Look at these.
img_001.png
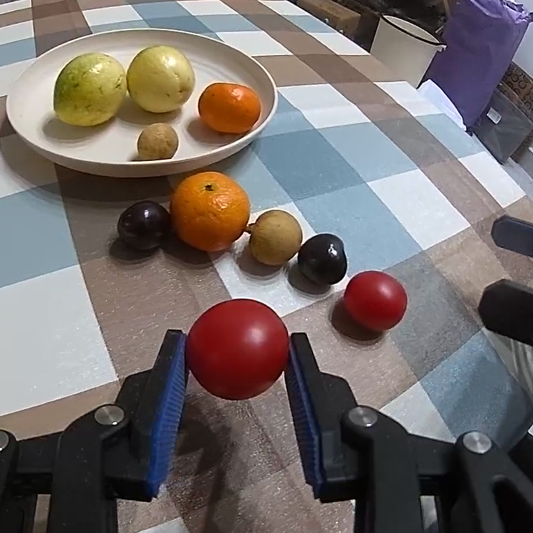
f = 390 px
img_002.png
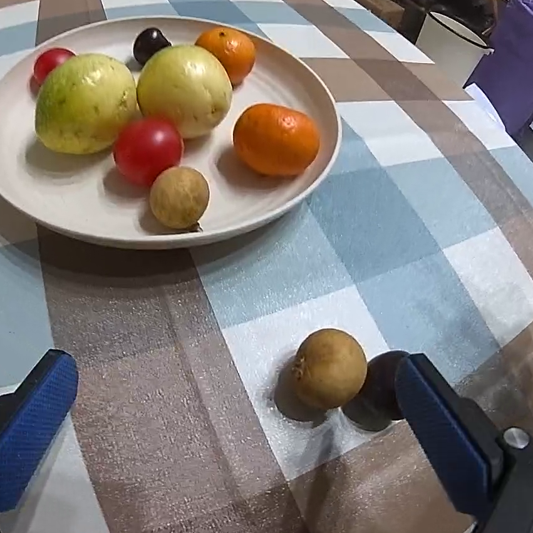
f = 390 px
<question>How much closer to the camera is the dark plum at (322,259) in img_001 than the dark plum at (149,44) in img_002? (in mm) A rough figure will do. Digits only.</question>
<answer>35</answer>
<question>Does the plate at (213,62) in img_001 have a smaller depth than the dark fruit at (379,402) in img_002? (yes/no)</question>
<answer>No.</answer>
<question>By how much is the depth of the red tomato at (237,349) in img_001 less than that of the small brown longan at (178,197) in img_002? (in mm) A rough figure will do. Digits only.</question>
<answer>46</answer>
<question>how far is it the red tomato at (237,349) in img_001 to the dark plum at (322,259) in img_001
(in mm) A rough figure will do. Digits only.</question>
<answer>95</answer>
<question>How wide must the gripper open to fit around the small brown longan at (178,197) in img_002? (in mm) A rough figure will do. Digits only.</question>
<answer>24</answer>
